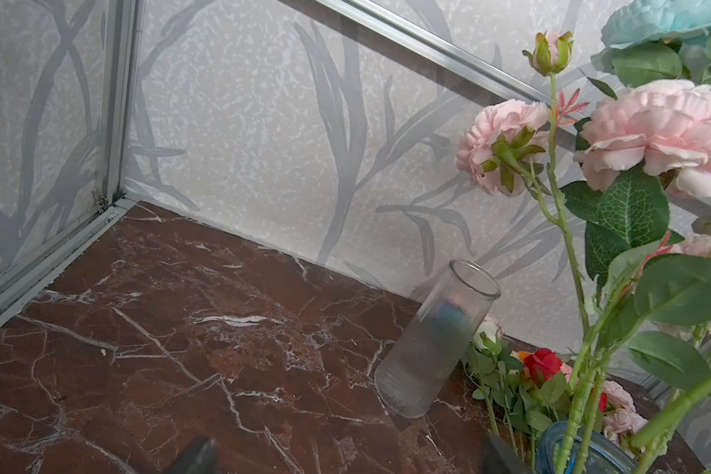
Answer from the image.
If the camera panned left, would the pink bloom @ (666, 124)'s distance from the centre of the view grow?
yes
If an object at the centre and the pink bloom were listed from right to left, would the pink bloom be listed before or after the centre object?
before
